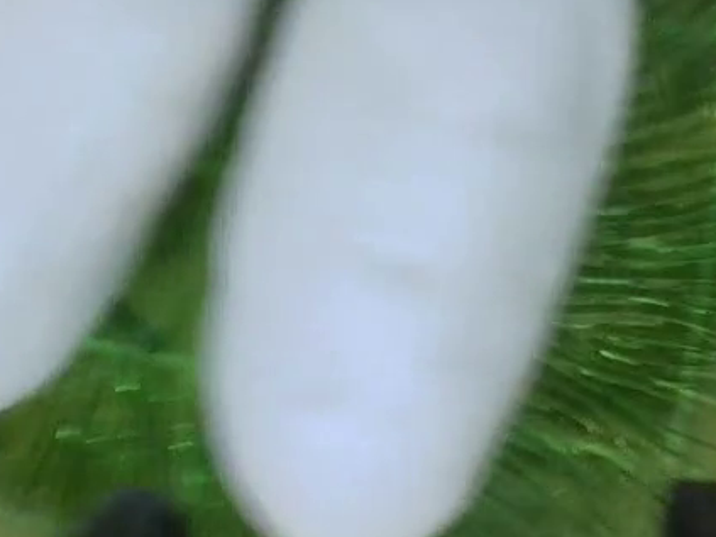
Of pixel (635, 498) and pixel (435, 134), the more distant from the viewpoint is pixel (635, 498).
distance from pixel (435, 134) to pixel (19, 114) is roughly 6.5cm
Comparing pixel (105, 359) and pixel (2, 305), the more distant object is pixel (105, 359).
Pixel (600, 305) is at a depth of 26.7cm.
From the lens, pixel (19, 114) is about 23.4cm away.
